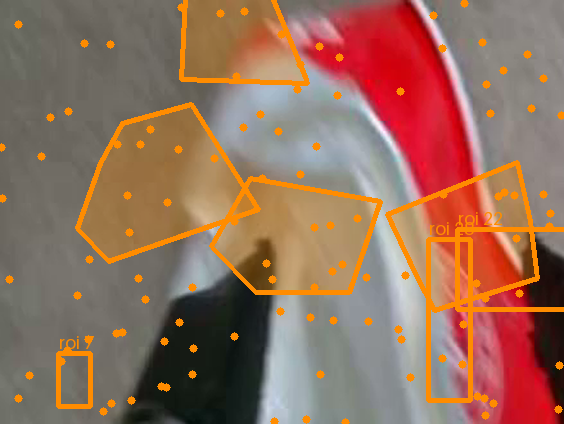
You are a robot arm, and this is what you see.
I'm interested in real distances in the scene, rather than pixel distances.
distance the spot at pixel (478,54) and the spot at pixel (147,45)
4.0 inches.

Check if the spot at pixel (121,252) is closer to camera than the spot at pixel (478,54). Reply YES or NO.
YES.

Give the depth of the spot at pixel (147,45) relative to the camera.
6.7 inches.

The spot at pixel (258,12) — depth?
7.1 inches.

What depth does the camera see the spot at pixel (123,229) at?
6.0 inches.

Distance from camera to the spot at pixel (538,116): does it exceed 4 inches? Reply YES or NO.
YES.

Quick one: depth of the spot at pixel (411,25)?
7.5 inches.

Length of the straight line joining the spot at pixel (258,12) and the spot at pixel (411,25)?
1.8 inches.

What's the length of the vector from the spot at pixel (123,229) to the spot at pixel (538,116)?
5.1 inches.

